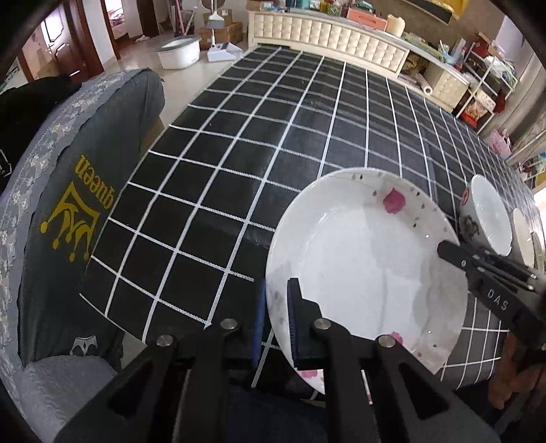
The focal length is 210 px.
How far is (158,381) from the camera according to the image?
1.73 inches

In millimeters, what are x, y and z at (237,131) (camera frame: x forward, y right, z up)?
(228, -47, 116)

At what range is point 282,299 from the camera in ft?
0.38

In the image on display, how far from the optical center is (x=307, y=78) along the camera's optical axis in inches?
11.47

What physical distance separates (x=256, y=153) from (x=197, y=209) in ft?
0.28

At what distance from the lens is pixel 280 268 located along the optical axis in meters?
0.12

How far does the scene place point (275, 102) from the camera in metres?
0.26

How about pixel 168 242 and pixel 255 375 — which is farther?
pixel 168 242

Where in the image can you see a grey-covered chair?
(78,204)

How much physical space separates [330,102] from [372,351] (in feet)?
1.04

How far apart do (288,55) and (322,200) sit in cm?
39.8

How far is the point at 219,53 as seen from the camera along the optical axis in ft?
3.38

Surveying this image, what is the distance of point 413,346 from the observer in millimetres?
127

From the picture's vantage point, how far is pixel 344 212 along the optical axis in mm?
162

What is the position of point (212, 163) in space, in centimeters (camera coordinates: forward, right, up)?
(20.7, -6.8, 6.9)

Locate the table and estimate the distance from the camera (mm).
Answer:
(259, 143), 221 mm

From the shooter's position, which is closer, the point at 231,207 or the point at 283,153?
the point at 231,207

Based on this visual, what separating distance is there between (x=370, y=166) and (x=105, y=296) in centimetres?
32.0

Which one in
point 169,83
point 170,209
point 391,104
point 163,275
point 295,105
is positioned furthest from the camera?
point 169,83

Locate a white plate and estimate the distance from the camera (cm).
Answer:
(361, 258), 15.4 cm
